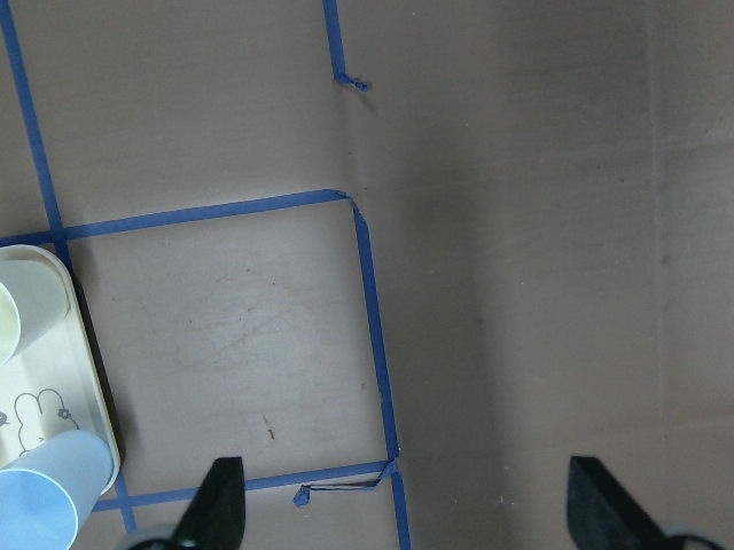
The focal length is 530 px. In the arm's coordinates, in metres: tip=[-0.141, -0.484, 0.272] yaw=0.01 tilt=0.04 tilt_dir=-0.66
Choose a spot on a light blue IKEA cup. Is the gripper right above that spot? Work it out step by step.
Light blue IKEA cup: pixel (34, 487)
Where the gripper would land: (377, 300)
Offset right in the image ≈ -0.282 m
Offset up in the image ≈ -0.144 m
Image right, in the arm's axes = (cos(yaw), sin(yaw)) = (cos(0.01), sin(0.01)) = (1.000, 0.010)
Image up, in the arm's axes = (-sin(yaw), cos(yaw)) = (-0.010, 1.000)
Move = offset right × image right + offset up × image up = -0.282 × (1.000, 0.010) + (-0.144) × (-0.010, 1.000) = (-0.281, -0.147) m
Goal = tip + move = (-0.141, -0.484) + (-0.281, -0.147) = (-0.422, -0.631) m
Length of the move = √((-0.281)² + (-0.147)²) = 0.317 m
Lined up (within 0.02 m)? 0.317 ≥ 0.02, so no
